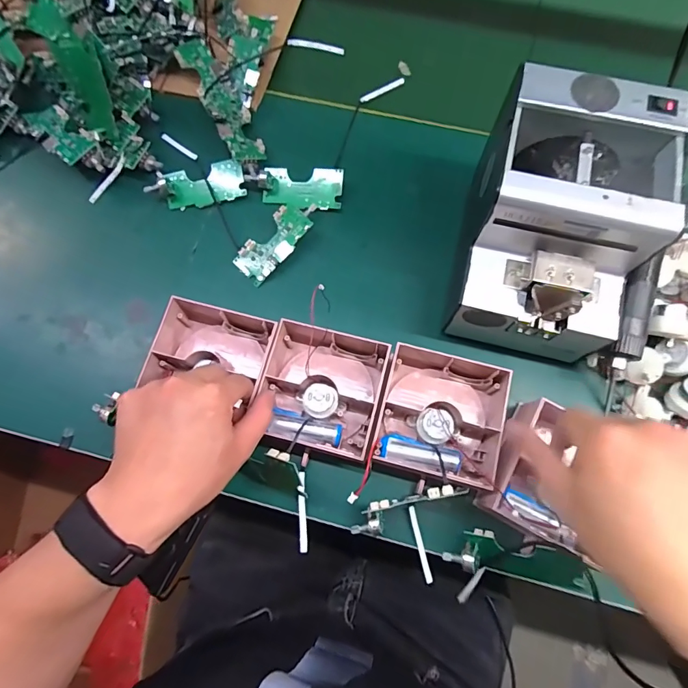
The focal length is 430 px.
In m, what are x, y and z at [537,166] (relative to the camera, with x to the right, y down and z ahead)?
(0.165, -0.152, 0.367)

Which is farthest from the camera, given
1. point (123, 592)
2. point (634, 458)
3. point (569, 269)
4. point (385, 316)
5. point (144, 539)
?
point (123, 592)

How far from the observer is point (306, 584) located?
48.2cm

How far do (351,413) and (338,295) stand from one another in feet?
0.476

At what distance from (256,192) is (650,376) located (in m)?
0.420

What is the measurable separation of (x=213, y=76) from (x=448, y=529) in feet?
1.728

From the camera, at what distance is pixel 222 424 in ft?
0.968

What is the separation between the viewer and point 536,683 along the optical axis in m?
0.930

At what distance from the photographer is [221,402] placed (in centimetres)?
29.7

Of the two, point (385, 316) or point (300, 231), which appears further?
point (385, 316)

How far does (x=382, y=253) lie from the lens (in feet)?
1.545

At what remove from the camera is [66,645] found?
27.8cm

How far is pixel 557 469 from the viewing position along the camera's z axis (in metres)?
0.264

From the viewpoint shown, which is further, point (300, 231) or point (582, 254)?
point (300, 231)

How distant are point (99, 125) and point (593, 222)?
48.9 centimetres

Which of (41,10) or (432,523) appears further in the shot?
(41,10)

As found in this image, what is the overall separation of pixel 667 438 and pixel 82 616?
366 millimetres

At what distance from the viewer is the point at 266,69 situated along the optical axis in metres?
0.506

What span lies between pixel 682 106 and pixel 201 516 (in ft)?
1.501

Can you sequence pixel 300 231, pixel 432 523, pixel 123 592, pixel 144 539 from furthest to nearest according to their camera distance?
pixel 123 592 > pixel 300 231 > pixel 432 523 > pixel 144 539

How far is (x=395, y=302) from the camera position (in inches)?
19.03

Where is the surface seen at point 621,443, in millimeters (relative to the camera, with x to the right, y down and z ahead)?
(147, 53, 228)

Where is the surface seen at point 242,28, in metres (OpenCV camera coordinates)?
(-0.117, -0.365, 0.498)
